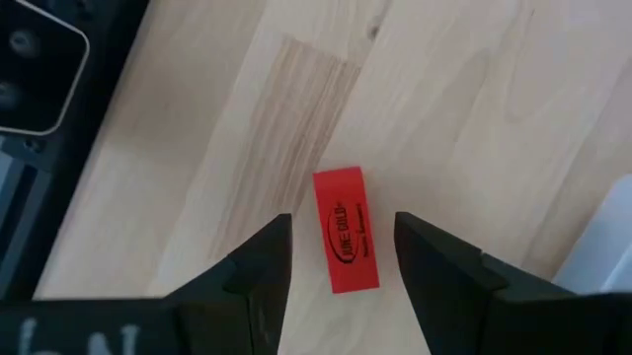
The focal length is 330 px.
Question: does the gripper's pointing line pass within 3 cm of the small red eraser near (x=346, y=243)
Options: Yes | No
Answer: Yes

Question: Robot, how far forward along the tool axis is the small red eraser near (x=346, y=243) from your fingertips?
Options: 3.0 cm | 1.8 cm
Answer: 1.8 cm

